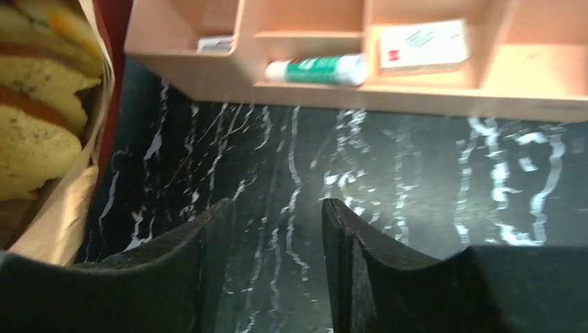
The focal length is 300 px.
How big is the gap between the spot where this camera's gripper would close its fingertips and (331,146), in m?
0.119

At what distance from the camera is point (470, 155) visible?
231 millimetres

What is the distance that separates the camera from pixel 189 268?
0.272 ft

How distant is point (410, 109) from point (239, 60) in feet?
0.449

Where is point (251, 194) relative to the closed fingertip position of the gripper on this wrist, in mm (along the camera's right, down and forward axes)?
(-29, 5, 115)

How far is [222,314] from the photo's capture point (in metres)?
0.253

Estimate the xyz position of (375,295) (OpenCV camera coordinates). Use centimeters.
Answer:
(1.8, 2.7, 6.5)

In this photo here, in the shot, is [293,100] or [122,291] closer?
[122,291]

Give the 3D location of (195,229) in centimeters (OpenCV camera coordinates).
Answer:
(-3.3, 2.0, 9.9)

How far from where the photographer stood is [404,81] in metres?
0.217

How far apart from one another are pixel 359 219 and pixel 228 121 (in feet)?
0.652

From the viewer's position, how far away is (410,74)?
0.216 m

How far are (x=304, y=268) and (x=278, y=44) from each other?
0.175 meters

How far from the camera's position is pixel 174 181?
0.282 m

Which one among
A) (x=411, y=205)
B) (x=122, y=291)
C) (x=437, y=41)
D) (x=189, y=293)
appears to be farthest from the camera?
(x=411, y=205)

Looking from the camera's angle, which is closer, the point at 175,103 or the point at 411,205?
the point at 411,205

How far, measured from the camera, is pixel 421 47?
0.689 ft

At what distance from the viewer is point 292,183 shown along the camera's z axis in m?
0.257

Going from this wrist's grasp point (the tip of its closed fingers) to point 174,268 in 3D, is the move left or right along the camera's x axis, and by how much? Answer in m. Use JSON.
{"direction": "left", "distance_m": 0.021}

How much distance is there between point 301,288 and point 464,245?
0.129 metres

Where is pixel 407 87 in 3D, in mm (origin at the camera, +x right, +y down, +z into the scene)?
(81, -59, 216)

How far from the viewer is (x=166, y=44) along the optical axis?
241mm

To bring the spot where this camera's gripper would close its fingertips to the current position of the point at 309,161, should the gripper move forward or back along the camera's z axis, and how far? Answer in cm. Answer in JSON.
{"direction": "forward", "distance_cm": 10.8}

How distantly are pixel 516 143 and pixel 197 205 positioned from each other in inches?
10.47

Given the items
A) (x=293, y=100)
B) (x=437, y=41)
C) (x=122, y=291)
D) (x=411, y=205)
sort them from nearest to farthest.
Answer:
(x=122, y=291) → (x=437, y=41) → (x=411, y=205) → (x=293, y=100)

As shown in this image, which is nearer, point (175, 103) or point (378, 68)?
point (378, 68)

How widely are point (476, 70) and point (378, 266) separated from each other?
0.199 m
